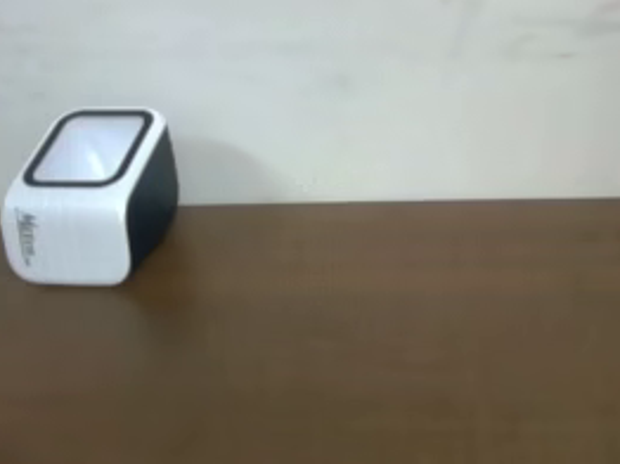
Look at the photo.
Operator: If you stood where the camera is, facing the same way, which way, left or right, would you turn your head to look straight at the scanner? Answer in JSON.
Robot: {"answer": "left"}
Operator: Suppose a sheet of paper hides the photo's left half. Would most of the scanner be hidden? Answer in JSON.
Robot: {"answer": "yes"}
